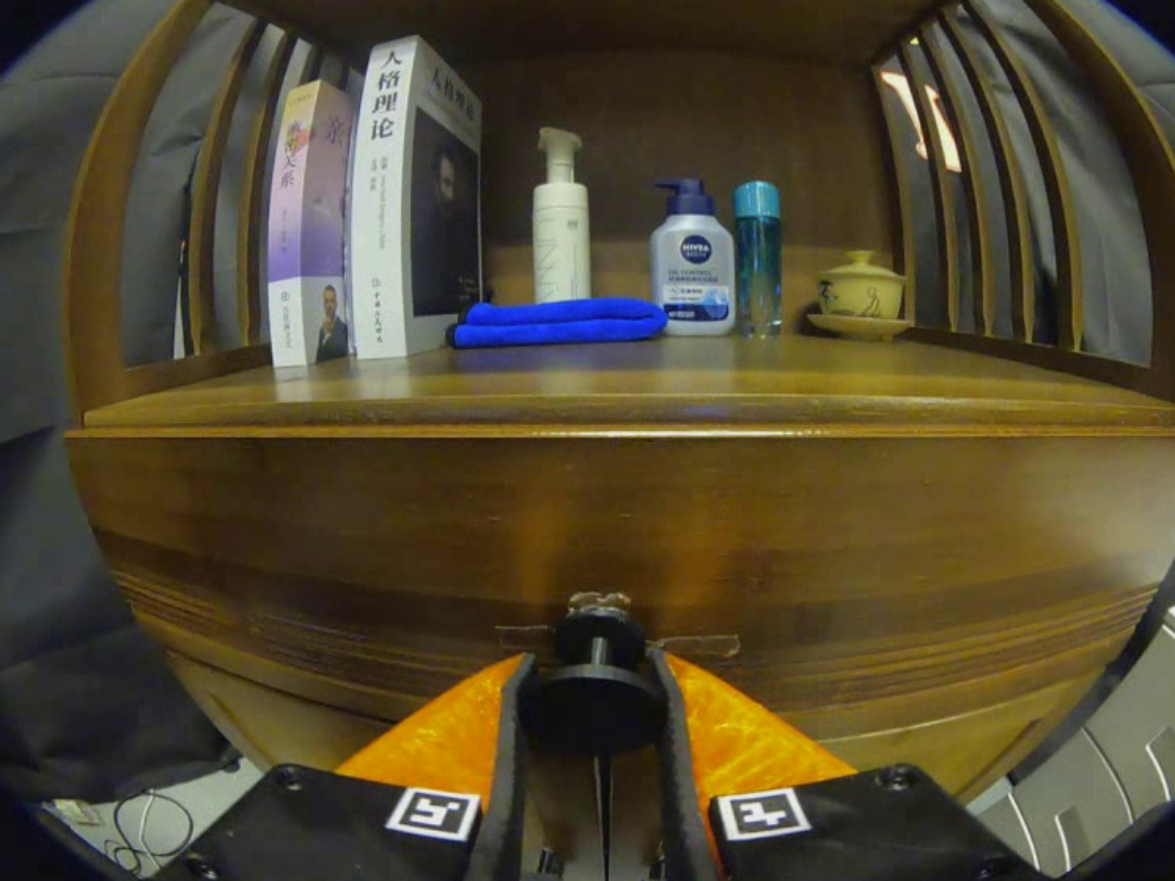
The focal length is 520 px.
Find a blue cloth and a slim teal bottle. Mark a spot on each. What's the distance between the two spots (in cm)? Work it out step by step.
Blue cloth: pixel (587, 320), depth ≈ 31.6 cm
Slim teal bottle: pixel (755, 202), depth ≈ 33.1 cm
Gap in the image plane ≈ 17.2 cm
Depth gap = 33.1 - 31.6 = 1.5 cm
Total distance = √(gap in the image plane² + depth gap²) = √(17.2² + 1.5²) = 17.3 cm
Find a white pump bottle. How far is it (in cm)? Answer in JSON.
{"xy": [560, 197], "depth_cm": 34.0}
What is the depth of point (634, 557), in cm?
14.2
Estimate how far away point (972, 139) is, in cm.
23.3
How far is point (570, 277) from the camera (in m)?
0.360
